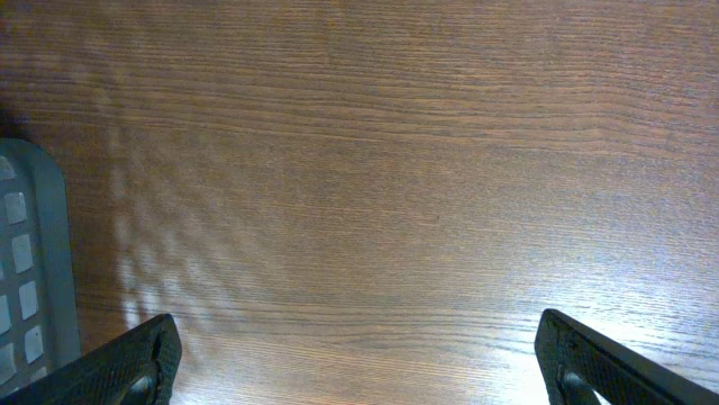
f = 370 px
point (370, 137) distance from viewpoint	27.4 cm
camera range to point (0, 206)	24.4 cm
point (407, 156) camera range	27.3 cm
distant one of point (155, 20), point (558, 357)	point (155, 20)
